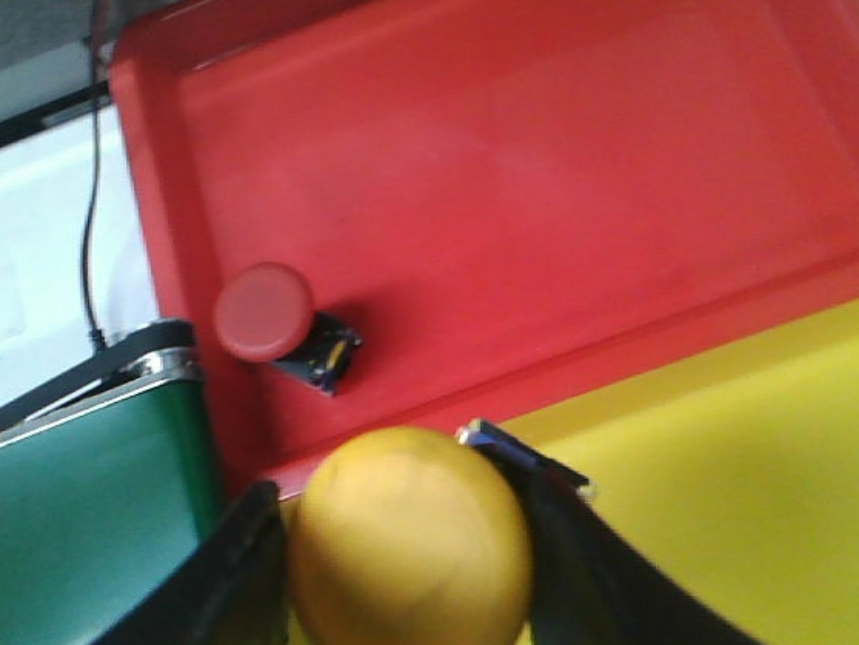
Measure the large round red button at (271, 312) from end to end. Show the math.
Physical span: about 3.7 cm
Edges: (214, 312), (313, 312)
Span in pixels = 313 - 214 = 99 px
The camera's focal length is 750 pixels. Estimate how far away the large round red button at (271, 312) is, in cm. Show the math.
Depth = focal length * physical span / span in pixels = 750 * 3.7 / 99 = 28.0 cm
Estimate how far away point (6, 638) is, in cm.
27.7
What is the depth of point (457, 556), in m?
0.100
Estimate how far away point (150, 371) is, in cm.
29.2
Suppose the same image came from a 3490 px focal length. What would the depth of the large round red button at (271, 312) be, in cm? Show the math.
Depth = focal length * physical span / span in pixels = 3490 * 3.7 / 99 = 130.4 cm
